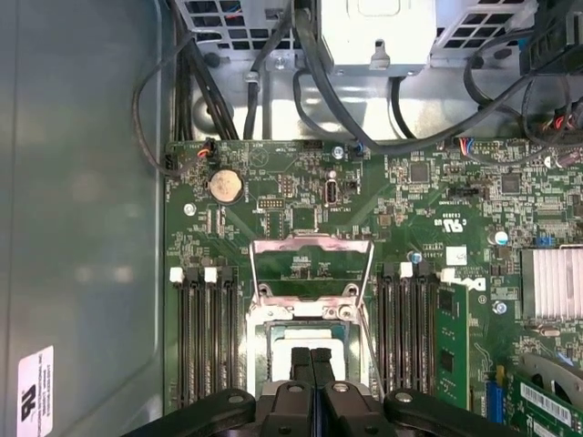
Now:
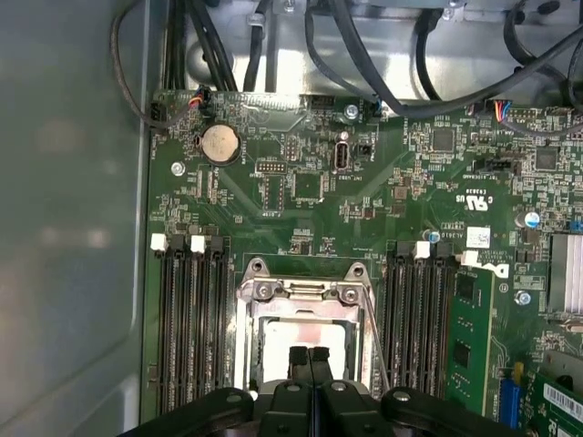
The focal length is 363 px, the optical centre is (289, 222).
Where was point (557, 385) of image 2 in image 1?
[530, 383]
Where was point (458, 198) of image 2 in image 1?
[436, 222]
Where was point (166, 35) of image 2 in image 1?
[174, 92]
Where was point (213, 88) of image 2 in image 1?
[217, 137]
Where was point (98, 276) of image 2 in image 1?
[128, 307]
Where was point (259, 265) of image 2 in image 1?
[264, 290]
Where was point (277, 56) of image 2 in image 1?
[271, 106]
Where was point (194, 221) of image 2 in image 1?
[205, 254]
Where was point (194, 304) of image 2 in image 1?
[208, 328]
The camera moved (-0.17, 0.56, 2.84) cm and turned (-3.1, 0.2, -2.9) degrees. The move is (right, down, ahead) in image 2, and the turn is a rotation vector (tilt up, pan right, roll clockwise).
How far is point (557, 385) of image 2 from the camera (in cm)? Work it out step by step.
Match in image 1: (530, 383)
Lens distortion: small
With the camera's turn undone = (530, 383) rotated by (3.1, -0.2, 2.9) degrees = (515, 371)
Disparity in x = 515 - 557 = -42 px
Pixels from centre = 515 - 289 = 226 px
Depth = (focal length × move right - pixels from centre × move ahead) / disparity = (363 × (-0.17) - 226 × 2.84) / (-42) = (-61.71 - 641.84) / (-42) = -703.55 / (-42) = 16.8 cm
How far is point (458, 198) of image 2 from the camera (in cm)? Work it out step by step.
Match in image 1: (436, 222)
Lens distortion: small
With the camera's turn undone = (436, 222) rotated by (3.1, -0.2, 2.9) degrees = (435, 210)
Disparity in x = 435 - 458 = -23 px
Pixels from centre = 435 - 289 = 146 px
Depth = (focal length × move right - pixels from centre × move ahead) / disparity = (363 × (-0.17) - 146 × 2.84) / (-23) = (-61.71 - 414.64) / (-23) = -476.35 / (-23) = 20.7 cm
